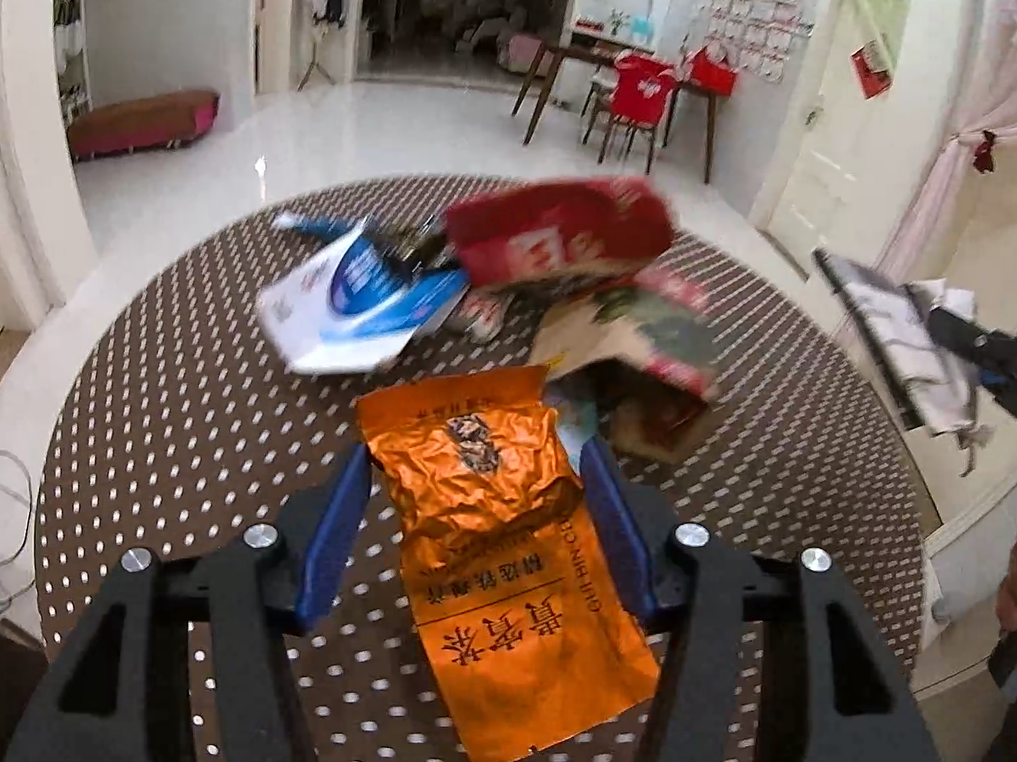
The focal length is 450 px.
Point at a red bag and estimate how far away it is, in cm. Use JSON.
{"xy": [588, 225], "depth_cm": 20.2}
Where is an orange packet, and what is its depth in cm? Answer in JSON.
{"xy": [536, 654], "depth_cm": 9.5}
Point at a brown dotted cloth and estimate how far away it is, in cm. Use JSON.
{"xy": [185, 432], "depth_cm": 17.6}
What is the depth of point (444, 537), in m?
0.101
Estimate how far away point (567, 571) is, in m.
0.106
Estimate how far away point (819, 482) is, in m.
0.189
